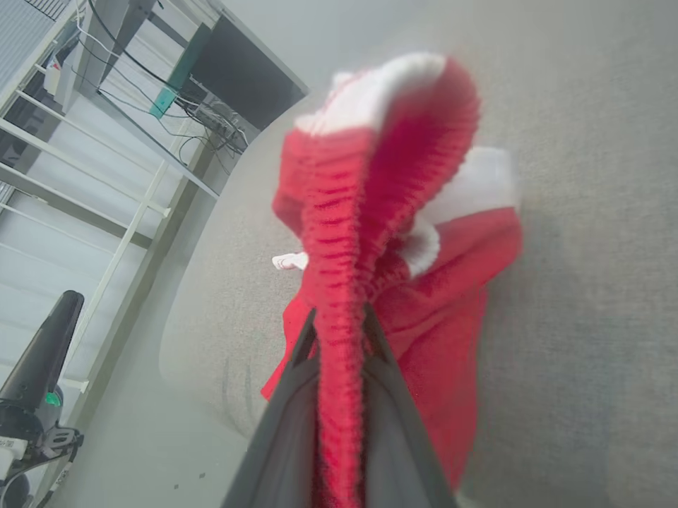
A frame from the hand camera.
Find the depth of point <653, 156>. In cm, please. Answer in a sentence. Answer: The distance from the camera to point <653, 156> is 15.4 centimetres.
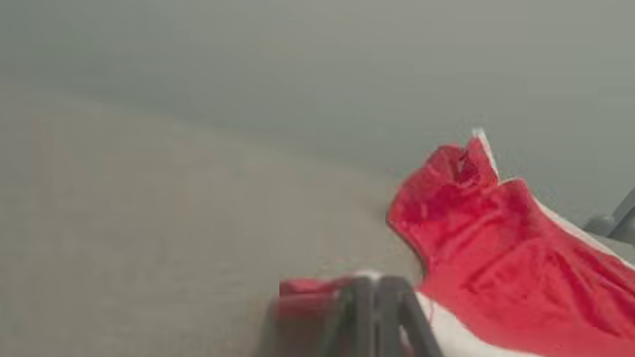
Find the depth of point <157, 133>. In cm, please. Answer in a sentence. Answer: The distance from the camera to point <157, 133> is 30.0 centimetres.
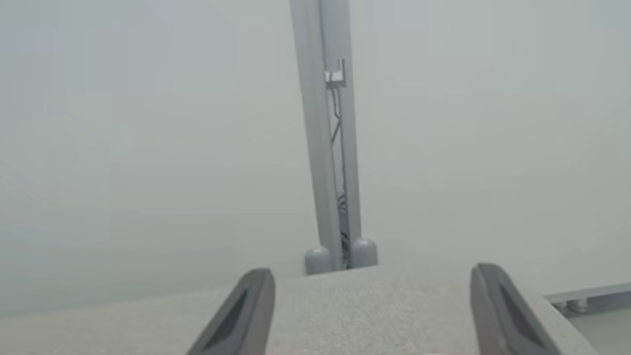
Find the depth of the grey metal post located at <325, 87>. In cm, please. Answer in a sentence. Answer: The distance from the camera to the grey metal post located at <325, 87> is 66.2 centimetres.
